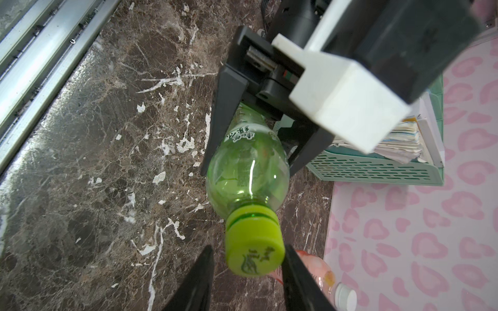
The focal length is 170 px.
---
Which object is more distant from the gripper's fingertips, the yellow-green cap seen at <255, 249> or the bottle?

bottle

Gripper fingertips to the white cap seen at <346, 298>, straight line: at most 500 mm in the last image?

Yes.

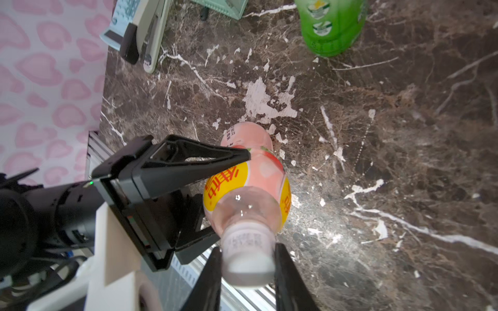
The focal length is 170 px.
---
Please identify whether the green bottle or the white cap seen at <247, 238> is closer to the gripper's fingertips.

white cap

